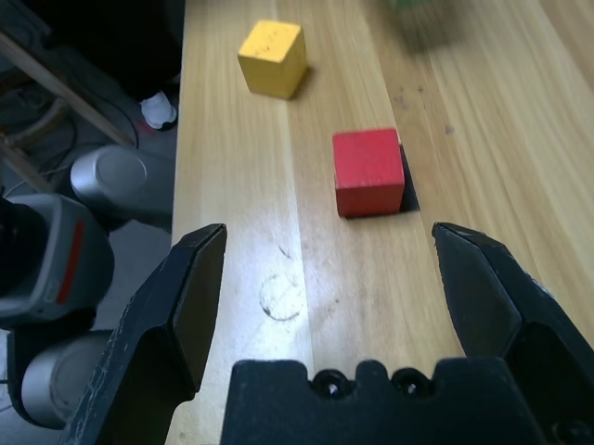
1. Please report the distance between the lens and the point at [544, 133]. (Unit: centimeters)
24.9 cm
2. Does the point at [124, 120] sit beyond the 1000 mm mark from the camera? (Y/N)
Y
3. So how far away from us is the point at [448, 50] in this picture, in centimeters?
29.6 cm
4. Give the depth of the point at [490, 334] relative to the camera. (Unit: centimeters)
8.7 cm
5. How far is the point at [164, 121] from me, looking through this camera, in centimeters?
130.7 cm
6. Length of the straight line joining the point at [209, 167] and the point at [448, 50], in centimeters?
21.6 cm
